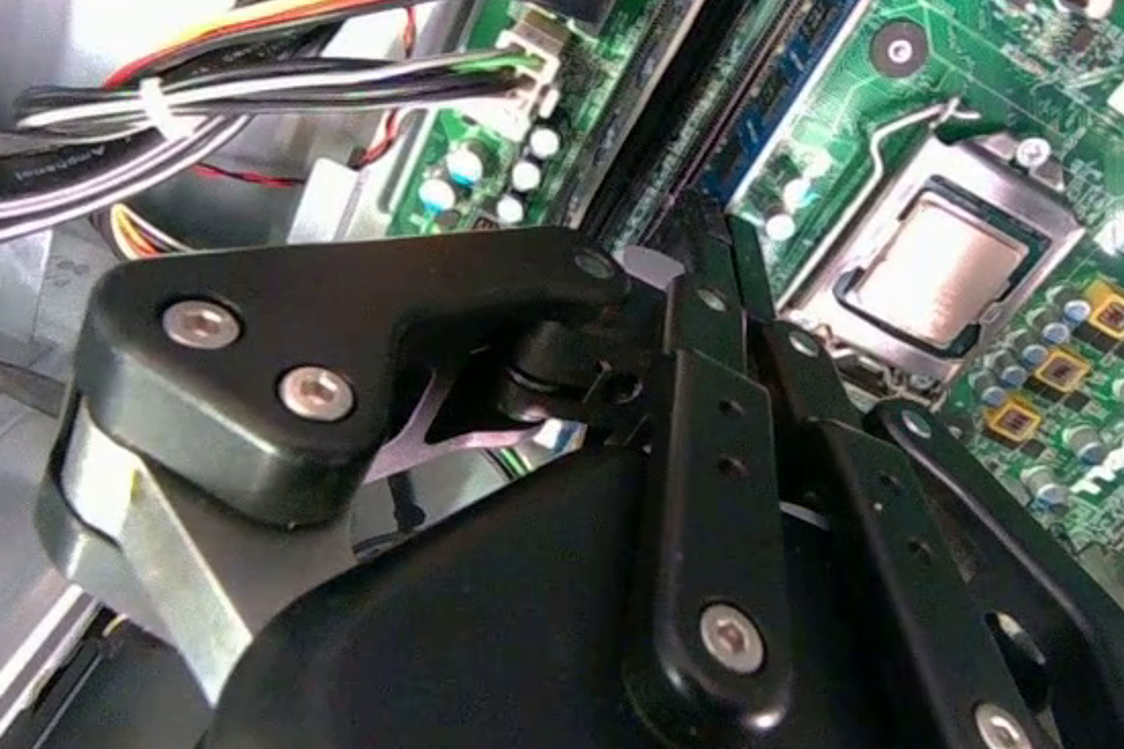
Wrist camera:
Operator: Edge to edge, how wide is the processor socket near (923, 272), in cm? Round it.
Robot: 6
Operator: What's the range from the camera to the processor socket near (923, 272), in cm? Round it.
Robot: 19
